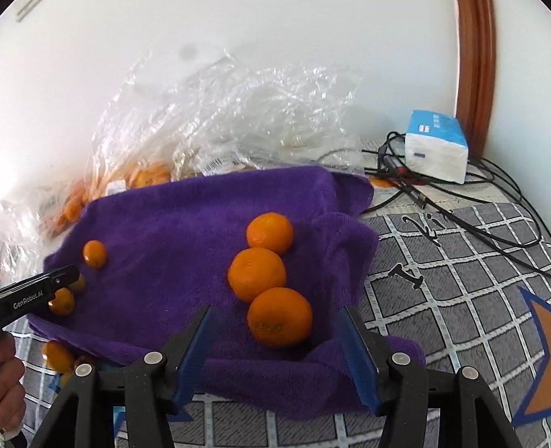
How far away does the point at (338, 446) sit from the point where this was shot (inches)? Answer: 3.9 inches.
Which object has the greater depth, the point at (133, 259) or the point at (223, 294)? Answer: The point at (133, 259).
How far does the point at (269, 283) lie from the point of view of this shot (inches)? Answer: 6.5 inches.
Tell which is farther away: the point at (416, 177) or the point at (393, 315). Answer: The point at (416, 177).
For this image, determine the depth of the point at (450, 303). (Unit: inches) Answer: 6.0 inches.
